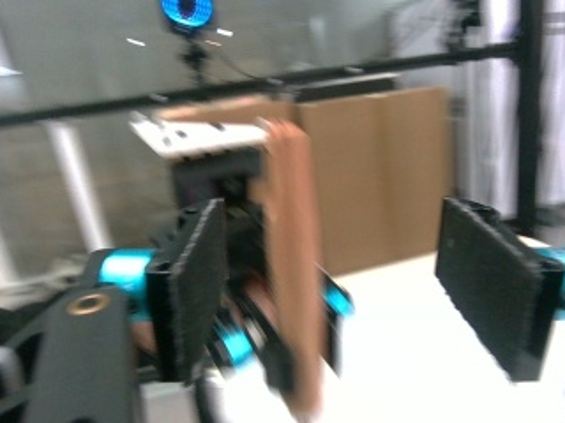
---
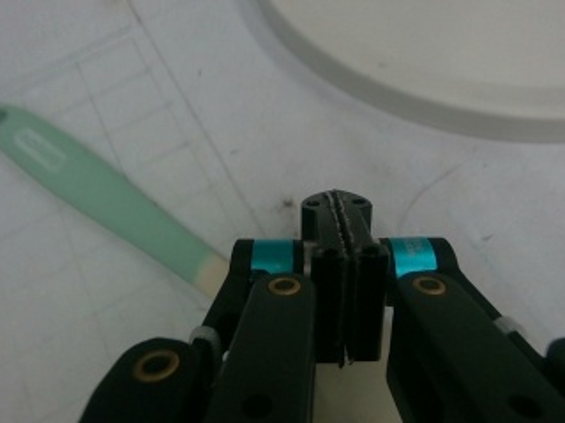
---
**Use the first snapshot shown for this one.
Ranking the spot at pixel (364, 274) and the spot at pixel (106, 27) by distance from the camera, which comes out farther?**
I'd go with the spot at pixel (106, 27).

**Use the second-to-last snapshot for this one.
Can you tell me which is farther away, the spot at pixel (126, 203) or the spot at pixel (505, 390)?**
The spot at pixel (126, 203) sits farther back.

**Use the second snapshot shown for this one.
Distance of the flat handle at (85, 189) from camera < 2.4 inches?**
No.

